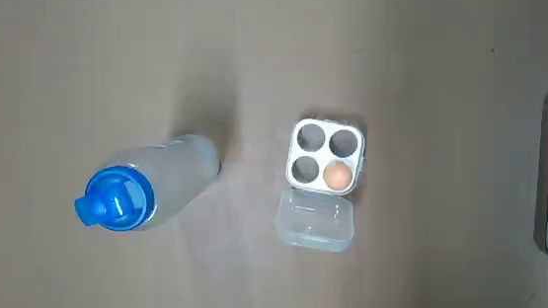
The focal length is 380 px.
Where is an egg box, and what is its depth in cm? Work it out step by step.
Location: (312, 143)
Opposite edges: (312, 248), (329, 120)
Apparent size = √((329 − 312)² + (248 − 120)²) = 129 px
Physical size ≈ 18.4 cm
Distance from the camera = focal length × physical size / apparent size = 380 × 18.4 / 129 = 54.2 cm
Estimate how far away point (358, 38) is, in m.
0.54
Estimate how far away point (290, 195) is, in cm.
59.6
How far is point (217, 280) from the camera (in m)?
0.65
